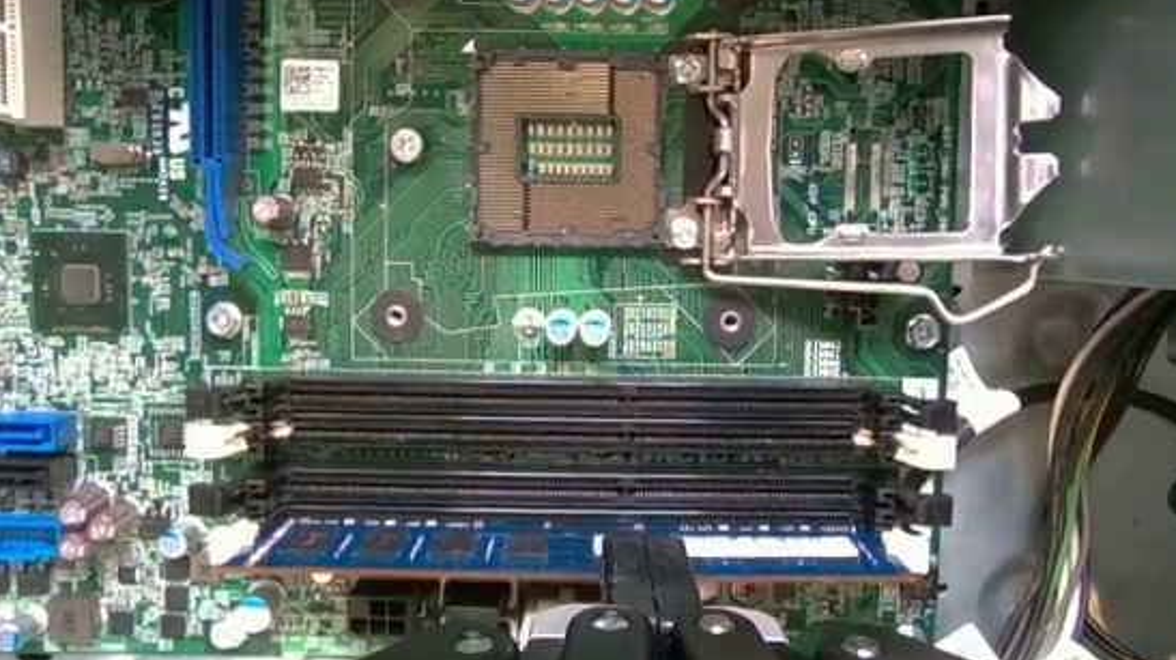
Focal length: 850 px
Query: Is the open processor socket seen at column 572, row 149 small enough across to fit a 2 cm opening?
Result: no
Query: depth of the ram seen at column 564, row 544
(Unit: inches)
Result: About 7.0 in.
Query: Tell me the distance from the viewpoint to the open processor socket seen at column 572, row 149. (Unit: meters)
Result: About 0.188 m.
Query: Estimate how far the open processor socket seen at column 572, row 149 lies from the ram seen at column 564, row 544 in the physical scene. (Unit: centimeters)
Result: 8.5 cm or so.
